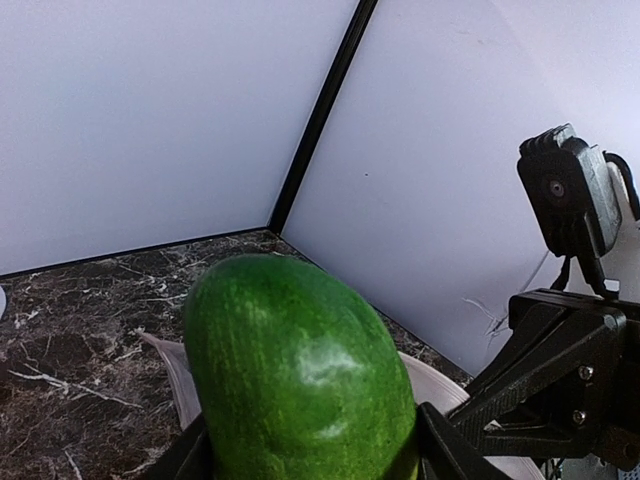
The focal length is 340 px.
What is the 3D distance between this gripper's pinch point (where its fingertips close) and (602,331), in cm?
11.2

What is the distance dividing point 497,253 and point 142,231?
27.56 inches

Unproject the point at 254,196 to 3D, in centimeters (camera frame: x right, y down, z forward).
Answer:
(-13.6, -10.8, 81.2)

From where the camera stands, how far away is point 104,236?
20.84 inches

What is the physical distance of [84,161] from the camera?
0.43 meters

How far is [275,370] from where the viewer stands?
6.3 centimetres

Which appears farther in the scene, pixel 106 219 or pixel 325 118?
pixel 325 118

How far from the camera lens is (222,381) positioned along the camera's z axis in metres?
0.07

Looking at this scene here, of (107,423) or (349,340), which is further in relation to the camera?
(107,423)

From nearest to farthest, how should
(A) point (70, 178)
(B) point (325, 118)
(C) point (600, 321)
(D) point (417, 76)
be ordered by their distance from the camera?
(C) point (600, 321) → (A) point (70, 178) → (D) point (417, 76) → (B) point (325, 118)

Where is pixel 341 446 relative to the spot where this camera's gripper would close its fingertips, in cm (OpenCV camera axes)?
(0.4, -1.2, -3.0)

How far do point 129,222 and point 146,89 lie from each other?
0.784 feet

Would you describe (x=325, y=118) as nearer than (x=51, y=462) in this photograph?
No

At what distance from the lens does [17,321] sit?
0.32 metres

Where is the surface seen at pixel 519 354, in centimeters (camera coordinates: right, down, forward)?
(8.3, 4.5, 11.4)

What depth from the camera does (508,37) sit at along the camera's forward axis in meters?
0.54

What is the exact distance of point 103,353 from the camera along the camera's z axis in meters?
0.36

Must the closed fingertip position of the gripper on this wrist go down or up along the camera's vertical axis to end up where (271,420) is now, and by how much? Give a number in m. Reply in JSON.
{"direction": "up", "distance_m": 0.019}

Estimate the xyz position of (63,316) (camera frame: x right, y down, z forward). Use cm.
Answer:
(-33.6, 10.2, 37.4)

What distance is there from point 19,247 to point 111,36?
1.123 feet

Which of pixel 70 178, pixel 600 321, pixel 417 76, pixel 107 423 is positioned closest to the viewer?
pixel 600 321

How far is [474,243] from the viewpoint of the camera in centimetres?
65.5

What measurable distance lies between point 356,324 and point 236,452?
0.129 feet

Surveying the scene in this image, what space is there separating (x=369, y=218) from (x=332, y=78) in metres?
0.35

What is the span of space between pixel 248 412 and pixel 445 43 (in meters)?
0.78

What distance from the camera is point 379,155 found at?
29.57 inches

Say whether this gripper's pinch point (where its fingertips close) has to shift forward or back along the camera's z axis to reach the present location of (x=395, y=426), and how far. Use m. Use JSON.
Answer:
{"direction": "back", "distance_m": 0.022}
